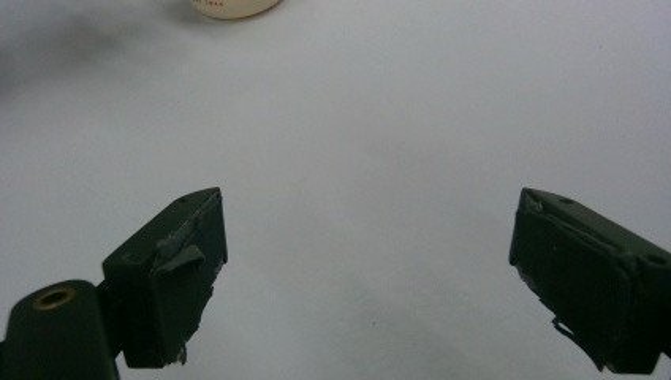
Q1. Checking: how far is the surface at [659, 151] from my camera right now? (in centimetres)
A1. 19

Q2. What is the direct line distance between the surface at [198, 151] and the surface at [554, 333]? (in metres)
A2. 0.22

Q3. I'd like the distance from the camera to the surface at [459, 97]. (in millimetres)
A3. 235

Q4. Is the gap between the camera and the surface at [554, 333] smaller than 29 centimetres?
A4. Yes

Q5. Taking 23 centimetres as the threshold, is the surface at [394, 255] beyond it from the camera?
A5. No

